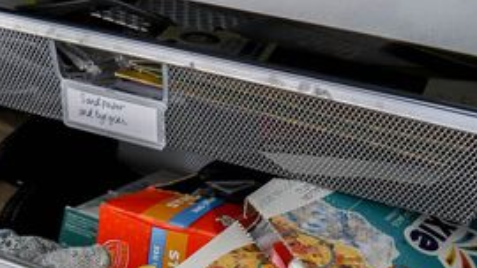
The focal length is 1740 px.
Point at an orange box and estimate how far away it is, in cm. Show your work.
Location: (159, 226)
Opposite edges: (101, 242), (239, 207)
Size in the image = √((239 - 101)² + (242 - 207)²) = 142 px
Actual size ≈ 9.6 cm
Depth = focal length × actual size / size in the image = 1740 × 9.6 / 142 = 117.6 cm
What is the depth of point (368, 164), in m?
1.096
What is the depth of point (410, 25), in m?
0.980
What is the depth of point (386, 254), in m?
1.109
